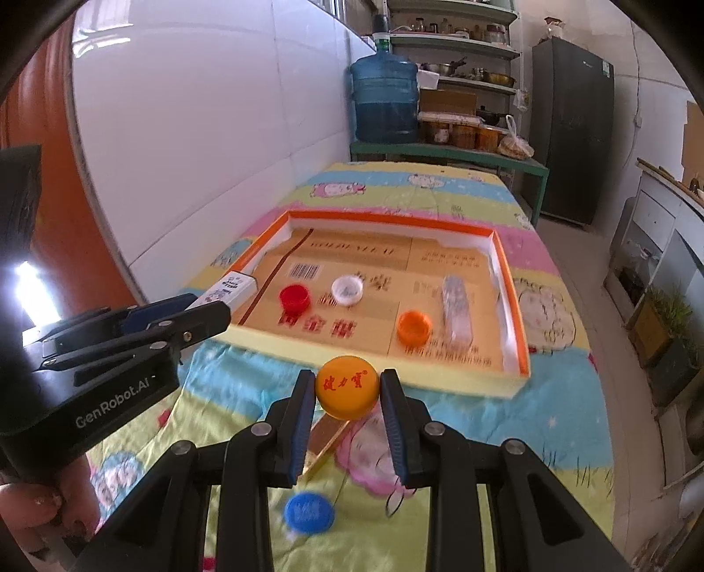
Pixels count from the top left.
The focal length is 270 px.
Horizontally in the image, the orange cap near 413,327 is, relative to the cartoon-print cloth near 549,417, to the left.
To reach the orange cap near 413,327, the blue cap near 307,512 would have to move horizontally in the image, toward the right.
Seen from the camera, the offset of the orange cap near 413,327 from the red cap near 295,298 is 0.11 m right, 0.03 m down and 0.04 m back.
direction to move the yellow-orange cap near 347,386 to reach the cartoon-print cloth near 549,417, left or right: right
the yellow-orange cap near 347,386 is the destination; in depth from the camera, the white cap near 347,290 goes closer
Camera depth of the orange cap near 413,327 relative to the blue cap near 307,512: farther.
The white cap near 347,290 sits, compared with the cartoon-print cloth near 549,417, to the left in the photo.
